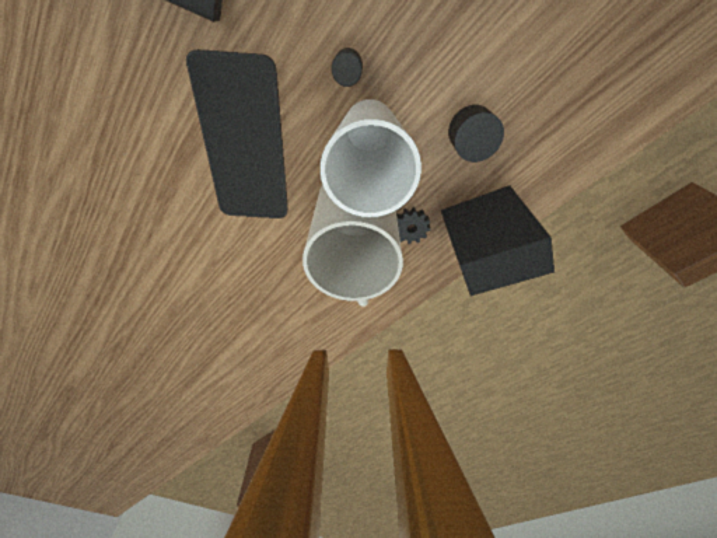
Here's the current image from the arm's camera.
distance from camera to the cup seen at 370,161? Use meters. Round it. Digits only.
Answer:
0.29
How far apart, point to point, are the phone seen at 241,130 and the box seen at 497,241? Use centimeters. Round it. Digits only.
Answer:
24
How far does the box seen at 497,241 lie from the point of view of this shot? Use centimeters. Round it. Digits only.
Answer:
27
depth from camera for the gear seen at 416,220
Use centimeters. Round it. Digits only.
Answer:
34
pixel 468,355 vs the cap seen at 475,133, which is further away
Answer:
pixel 468,355
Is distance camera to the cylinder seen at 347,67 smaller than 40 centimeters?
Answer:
Yep.
